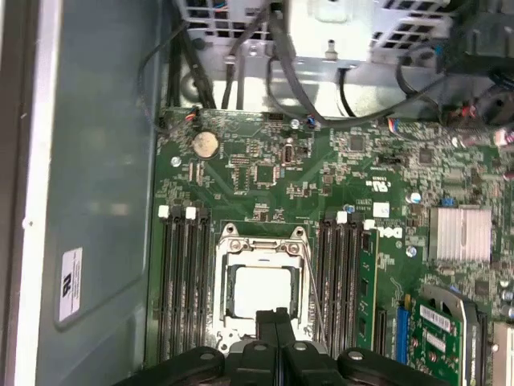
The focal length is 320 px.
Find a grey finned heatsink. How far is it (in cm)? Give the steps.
Pixel: (459, 229)
Edges: (430, 234), (491, 235)
Size in the image = sqrt((491 - 430)**2 + (235 - 234)**2) = 61 px
True size ~ 4.8 cm
Distance = focal length * true size / size in the image = 320 * 4.8 / 61 = 25.2 cm
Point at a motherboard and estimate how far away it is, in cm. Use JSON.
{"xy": [366, 231], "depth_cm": 24.3}
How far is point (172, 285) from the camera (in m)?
0.253
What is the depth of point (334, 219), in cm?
24.7
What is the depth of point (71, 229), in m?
0.142
